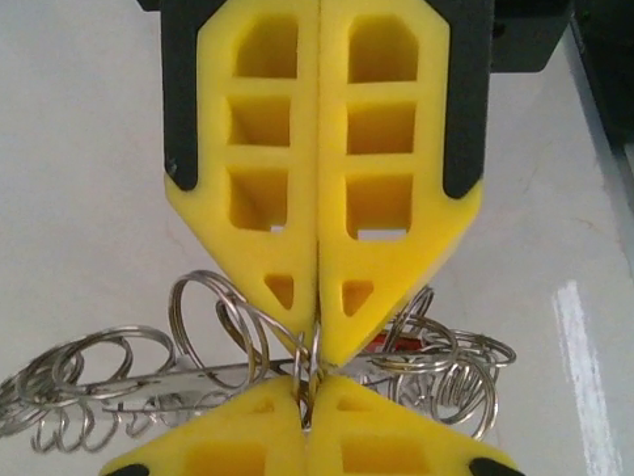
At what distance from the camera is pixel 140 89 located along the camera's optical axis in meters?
0.390

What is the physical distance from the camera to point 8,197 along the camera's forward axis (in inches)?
13.83

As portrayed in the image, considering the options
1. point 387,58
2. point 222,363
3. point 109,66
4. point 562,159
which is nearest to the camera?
point 387,58

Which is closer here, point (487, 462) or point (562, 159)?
point (487, 462)

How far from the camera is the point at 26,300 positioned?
30.8cm

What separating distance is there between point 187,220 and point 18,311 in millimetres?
274

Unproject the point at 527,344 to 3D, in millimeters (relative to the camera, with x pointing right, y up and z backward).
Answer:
(106, -53, -264)

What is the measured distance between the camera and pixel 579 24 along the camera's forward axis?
0.358 m

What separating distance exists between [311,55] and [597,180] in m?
0.281

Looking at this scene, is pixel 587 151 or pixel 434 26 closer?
pixel 434 26

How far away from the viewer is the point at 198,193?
8.5 centimetres

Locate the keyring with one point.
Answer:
[164, 380]

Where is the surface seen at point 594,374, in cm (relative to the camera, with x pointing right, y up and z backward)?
(13.4, -6.6, -25.4)

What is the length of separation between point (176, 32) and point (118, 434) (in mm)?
239

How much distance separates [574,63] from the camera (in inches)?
13.93

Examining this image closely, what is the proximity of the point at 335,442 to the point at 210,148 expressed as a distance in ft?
0.159

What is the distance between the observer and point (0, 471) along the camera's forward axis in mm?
261

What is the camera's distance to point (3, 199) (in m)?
0.350
